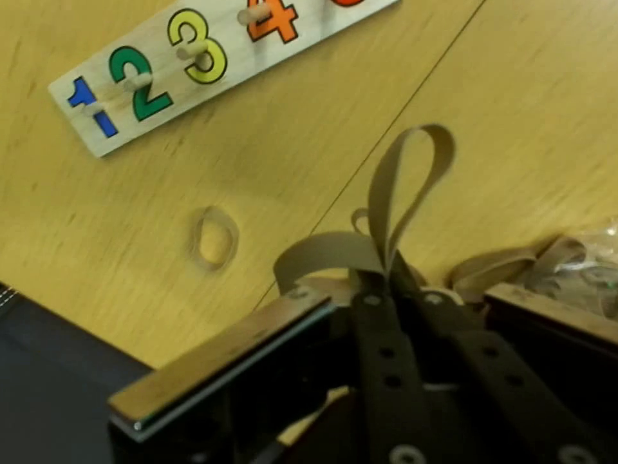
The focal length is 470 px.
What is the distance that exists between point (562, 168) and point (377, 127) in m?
0.11

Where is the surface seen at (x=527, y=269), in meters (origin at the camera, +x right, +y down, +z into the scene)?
(0.135, 0.023, 0.295)

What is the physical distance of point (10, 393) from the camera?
39.3 cm

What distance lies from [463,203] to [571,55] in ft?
0.31

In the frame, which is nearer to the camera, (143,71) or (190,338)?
(143,71)

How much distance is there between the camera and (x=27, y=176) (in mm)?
340

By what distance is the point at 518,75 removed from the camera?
25.1cm

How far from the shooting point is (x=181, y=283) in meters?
0.36

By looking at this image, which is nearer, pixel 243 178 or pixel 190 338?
pixel 243 178

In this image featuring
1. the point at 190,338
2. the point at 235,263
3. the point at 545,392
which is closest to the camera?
the point at 545,392

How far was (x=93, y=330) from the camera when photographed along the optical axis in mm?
407

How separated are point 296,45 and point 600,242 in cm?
20.9

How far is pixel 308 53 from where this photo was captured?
0.863 feet

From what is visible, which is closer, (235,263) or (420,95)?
(420,95)

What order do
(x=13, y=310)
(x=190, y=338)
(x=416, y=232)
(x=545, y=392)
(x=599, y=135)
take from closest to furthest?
(x=545, y=392) < (x=599, y=135) < (x=416, y=232) < (x=190, y=338) < (x=13, y=310)

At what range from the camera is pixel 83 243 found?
0.36 m

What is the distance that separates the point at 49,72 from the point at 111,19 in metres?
0.06

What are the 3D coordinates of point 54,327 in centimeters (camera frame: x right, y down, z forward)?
(-23.9, 8.9, 43.8)

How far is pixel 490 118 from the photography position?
263 millimetres

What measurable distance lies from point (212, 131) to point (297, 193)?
0.07 m

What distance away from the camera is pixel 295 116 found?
28.2 cm

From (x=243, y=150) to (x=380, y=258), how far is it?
16.7 centimetres

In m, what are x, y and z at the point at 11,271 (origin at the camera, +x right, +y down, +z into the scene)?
(-0.249, 0.033, 0.390)
